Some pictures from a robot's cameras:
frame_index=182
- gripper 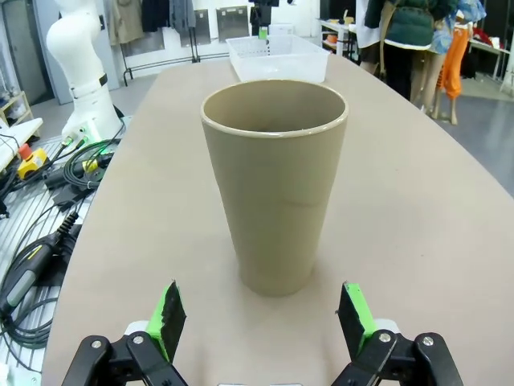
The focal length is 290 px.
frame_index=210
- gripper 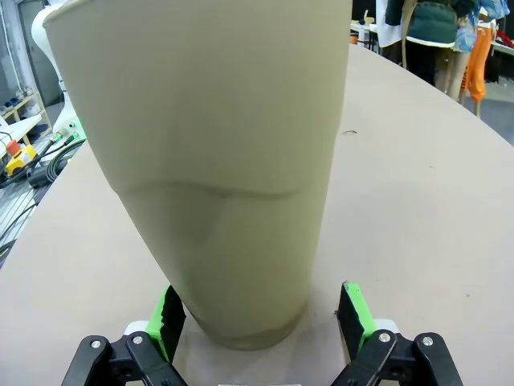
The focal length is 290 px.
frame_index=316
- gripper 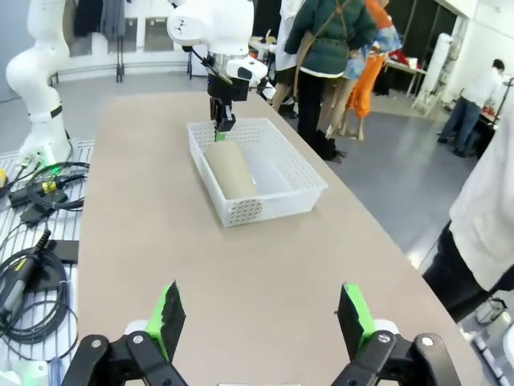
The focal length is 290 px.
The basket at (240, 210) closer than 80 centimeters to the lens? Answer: Yes
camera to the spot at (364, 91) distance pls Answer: Roughly 265.2 centimeters
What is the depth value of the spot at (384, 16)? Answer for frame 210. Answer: Roughly 156.7 centimeters
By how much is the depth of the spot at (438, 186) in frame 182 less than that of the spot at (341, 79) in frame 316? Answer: 180.2 centimeters
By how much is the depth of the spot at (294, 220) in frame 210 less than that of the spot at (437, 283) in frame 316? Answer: 68.9 centimeters
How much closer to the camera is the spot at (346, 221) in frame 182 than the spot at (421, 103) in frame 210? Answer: 7.6 centimeters
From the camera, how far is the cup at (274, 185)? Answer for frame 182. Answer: Roughly 15.1 centimeters
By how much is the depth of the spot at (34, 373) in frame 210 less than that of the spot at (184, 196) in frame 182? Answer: 22.6 centimeters
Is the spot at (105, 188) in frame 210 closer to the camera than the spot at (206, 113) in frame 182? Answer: No
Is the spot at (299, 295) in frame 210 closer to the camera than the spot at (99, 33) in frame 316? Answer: Yes
